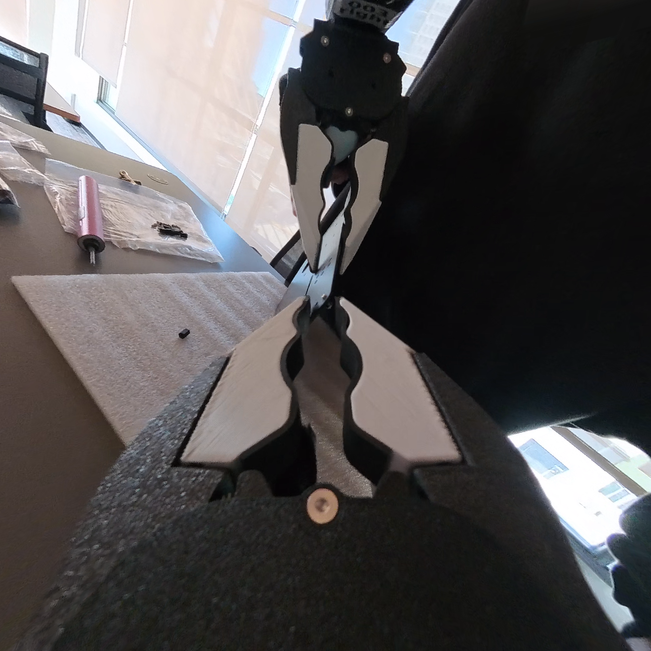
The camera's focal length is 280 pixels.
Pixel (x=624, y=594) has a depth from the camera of 8.0 in.
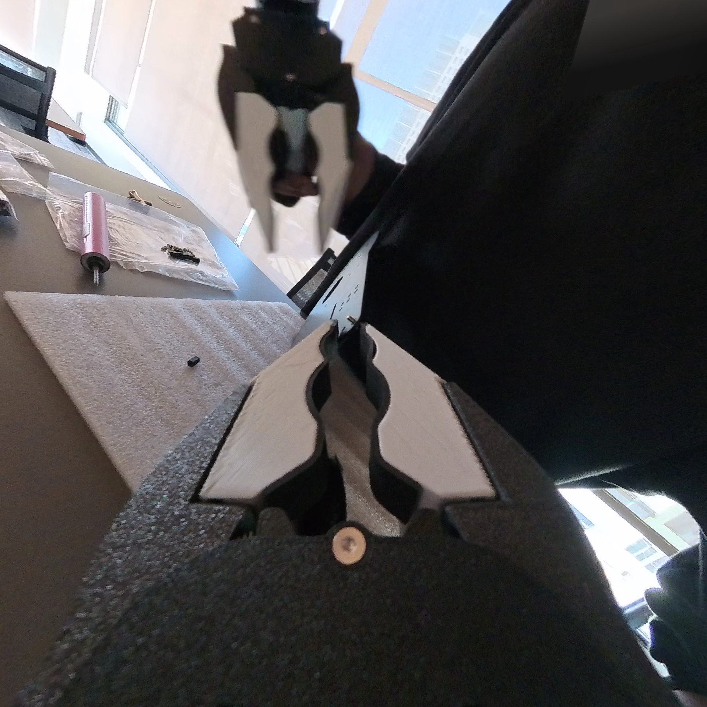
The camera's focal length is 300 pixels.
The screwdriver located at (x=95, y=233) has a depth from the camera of 11.1 in.
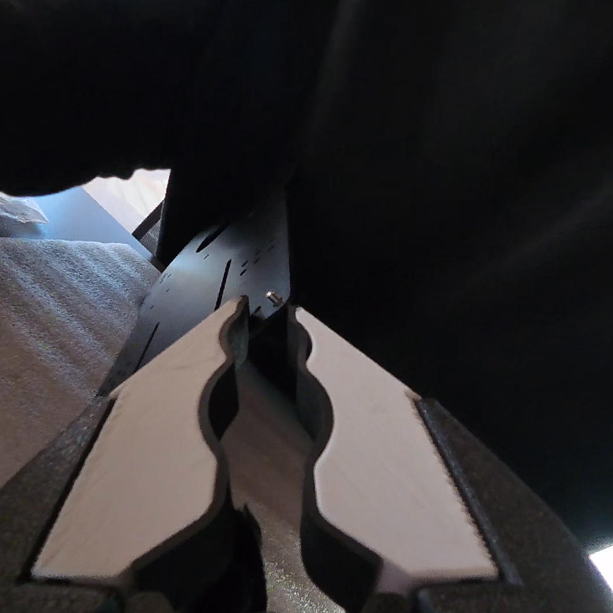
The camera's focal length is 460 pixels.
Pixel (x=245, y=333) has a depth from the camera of 5.0 in.
